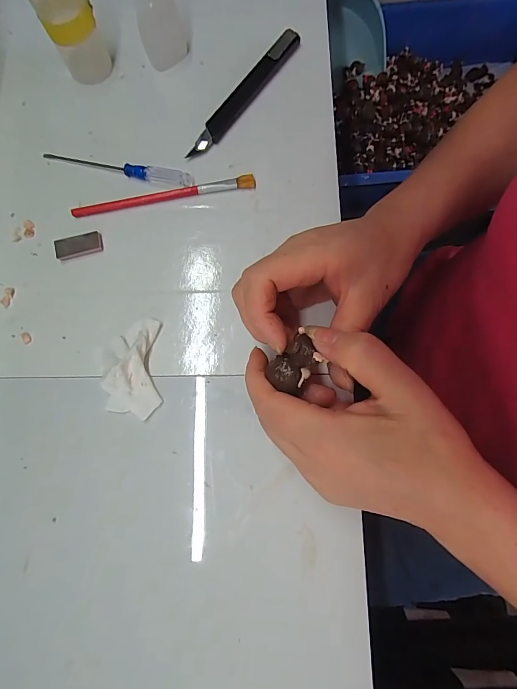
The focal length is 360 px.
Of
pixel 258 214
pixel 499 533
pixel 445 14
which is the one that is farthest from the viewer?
pixel 445 14

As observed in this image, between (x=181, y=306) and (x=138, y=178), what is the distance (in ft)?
0.369

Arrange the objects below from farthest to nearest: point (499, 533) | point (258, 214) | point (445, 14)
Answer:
point (445, 14) → point (258, 214) → point (499, 533)

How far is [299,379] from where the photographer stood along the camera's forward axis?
205 mm

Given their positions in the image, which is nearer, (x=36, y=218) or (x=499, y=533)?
(x=499, y=533)

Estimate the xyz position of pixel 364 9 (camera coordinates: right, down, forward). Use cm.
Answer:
(19.5, -61.7, 67.1)

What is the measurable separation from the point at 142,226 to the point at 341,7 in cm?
68.9

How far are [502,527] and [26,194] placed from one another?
15.15 inches

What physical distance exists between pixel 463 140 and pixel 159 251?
0.246 metres

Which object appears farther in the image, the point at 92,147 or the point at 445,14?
the point at 445,14

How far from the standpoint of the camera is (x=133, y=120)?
30.9cm

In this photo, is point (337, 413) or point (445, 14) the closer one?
point (337, 413)

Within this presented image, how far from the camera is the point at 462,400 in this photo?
250mm

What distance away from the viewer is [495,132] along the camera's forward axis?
0.901 feet

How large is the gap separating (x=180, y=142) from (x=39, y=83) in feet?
0.468

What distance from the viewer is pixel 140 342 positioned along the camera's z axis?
252mm

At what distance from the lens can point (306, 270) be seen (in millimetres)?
196

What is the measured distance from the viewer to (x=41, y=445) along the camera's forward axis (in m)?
0.253

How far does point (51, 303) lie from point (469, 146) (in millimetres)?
335

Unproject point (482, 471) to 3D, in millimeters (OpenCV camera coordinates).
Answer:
(108, 62, 177)

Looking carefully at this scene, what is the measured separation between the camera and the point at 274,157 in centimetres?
29.6

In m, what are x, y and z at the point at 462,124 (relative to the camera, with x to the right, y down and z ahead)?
(0.159, -0.171, 0.283)

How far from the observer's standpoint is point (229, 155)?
11.63 inches
